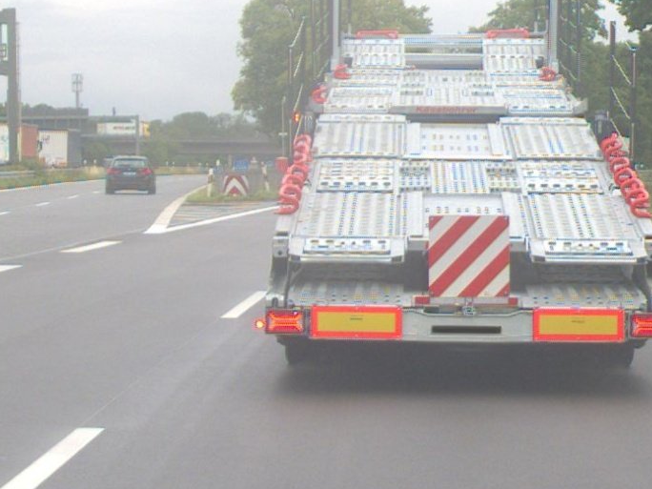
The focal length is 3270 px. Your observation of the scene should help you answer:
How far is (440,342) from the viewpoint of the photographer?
19.5 meters

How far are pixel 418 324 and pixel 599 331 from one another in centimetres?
107

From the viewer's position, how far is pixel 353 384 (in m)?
19.8

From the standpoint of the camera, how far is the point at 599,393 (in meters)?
19.6

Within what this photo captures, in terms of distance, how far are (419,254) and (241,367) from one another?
49.9 inches

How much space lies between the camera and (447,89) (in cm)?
2976

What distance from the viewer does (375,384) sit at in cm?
1989

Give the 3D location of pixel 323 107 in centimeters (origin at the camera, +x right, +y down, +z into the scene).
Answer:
(-2, -109, 2615)

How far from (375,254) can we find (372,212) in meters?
1.58

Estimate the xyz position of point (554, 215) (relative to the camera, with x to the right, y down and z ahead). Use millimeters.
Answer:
(1361, -170, 19413)

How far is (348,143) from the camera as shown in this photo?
2456 cm

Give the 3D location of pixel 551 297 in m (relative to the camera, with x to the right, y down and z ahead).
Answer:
(1.36, 0.32, 19.67)

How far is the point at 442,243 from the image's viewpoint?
786 inches

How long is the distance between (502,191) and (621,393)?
3.01 meters

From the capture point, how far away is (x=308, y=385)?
20.1m

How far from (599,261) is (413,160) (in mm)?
4634

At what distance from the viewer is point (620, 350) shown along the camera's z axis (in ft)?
63.8

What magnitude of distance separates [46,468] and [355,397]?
14.9 ft
